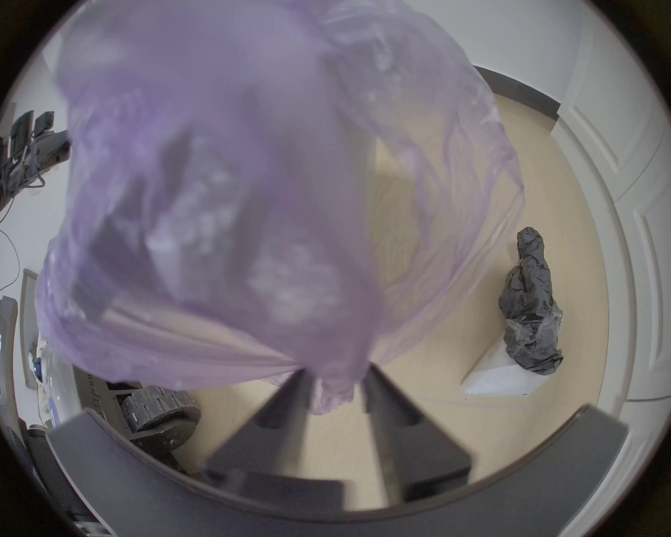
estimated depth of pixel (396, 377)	7.9 inches
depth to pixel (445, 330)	8.1 inches
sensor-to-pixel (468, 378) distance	7.0 inches
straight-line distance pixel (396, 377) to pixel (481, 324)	5.3 inches
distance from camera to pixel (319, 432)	7.5 inches
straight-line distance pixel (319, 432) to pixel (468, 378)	8.3 inches
